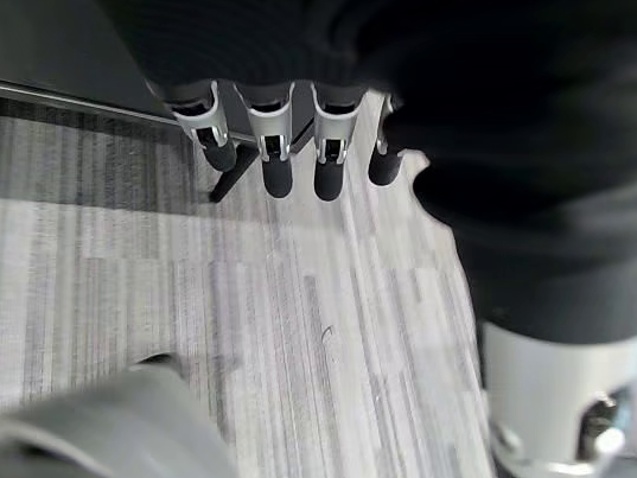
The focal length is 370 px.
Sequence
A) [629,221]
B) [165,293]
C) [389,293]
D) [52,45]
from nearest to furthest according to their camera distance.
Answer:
[629,221]
[52,45]
[165,293]
[389,293]

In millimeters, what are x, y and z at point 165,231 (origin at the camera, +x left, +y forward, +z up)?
(275, 663, 12)

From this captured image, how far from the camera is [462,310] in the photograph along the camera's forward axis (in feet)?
3.546

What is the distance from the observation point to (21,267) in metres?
0.532

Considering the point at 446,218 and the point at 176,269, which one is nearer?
the point at 446,218

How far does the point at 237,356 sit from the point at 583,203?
67.5 centimetres

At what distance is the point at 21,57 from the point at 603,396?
530mm

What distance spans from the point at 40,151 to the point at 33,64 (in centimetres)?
24.1

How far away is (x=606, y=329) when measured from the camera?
0.068 m

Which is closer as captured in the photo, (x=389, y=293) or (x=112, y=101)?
(x=112, y=101)

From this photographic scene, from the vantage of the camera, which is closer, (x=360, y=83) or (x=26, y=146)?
(x=360, y=83)

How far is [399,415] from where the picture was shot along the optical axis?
2.761 feet

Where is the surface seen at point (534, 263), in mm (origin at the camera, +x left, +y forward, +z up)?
(-39, 68, -5)

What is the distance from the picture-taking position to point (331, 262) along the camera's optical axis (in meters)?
0.864

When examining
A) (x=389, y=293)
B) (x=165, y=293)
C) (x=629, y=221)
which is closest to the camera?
(x=629, y=221)

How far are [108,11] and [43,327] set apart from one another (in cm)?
60.2

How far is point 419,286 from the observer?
1009 millimetres

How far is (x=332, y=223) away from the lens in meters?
0.904

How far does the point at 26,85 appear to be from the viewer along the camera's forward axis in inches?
16.91

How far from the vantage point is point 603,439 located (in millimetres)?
77

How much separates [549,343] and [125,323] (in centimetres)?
62.8

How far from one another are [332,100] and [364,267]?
2.667 ft

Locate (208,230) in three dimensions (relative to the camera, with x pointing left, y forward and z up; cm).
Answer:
(21.2, 71.0, 1.5)
